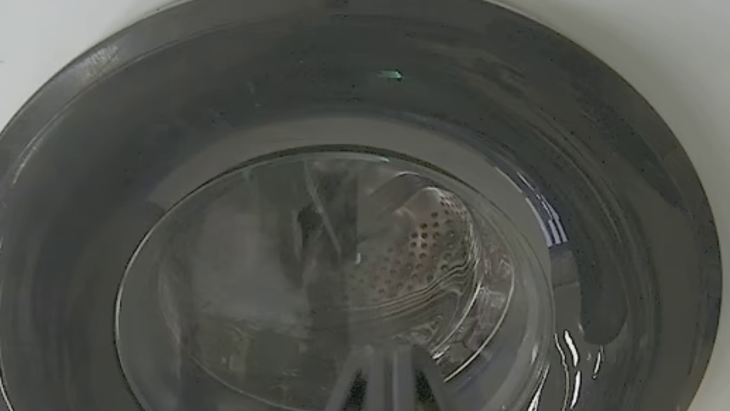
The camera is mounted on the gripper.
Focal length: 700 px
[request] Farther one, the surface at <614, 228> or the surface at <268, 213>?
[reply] the surface at <268, 213>
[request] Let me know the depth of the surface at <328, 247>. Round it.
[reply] around 46 cm
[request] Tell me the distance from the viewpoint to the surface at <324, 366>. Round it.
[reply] around 51 cm
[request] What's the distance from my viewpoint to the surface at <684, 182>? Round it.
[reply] around 36 cm
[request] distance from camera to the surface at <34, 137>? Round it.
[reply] around 35 cm
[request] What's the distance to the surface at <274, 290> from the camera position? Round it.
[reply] around 48 cm
